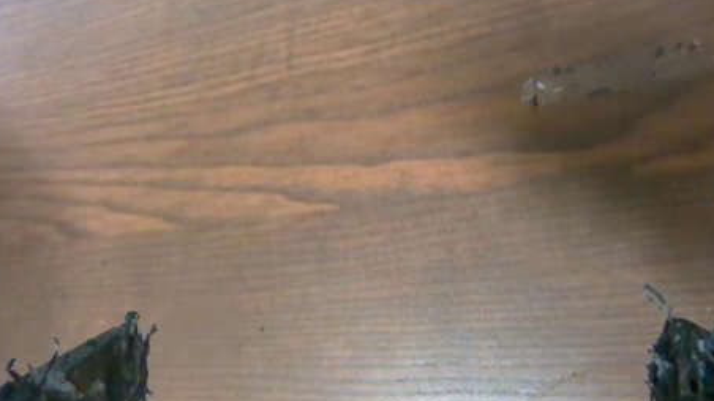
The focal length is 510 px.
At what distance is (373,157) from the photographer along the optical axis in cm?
26.1

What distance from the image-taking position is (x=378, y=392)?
0.778 ft

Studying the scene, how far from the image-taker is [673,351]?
0.082 meters

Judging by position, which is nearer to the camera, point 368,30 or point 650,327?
point 650,327

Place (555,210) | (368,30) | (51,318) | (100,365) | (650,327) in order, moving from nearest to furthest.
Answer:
1. (100,365)
2. (650,327)
3. (555,210)
4. (368,30)
5. (51,318)

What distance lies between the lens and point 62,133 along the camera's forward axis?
1.211 feet

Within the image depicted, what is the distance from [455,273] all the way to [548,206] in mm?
51

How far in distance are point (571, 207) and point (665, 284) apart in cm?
4.7

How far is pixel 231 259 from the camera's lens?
0.287m

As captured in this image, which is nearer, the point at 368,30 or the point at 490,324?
the point at 490,324

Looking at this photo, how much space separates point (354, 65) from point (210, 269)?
13.8 centimetres

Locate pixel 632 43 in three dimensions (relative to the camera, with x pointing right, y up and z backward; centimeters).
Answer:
(12.2, 6.9, -21.6)

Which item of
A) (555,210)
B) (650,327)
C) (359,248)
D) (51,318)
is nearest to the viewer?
(650,327)

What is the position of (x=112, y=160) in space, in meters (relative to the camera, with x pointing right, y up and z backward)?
(-0.158, 0.027, -0.342)

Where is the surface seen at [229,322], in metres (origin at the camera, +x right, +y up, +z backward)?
(-0.067, -0.065, -0.279)

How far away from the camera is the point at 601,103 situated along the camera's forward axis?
218 millimetres

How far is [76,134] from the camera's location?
1.188ft

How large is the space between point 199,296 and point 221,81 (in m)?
0.128

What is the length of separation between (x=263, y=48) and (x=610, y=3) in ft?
0.622

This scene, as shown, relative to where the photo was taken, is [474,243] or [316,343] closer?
[474,243]

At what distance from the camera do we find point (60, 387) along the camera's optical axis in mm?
78

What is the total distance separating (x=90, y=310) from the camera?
324 mm

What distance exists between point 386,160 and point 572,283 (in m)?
0.104
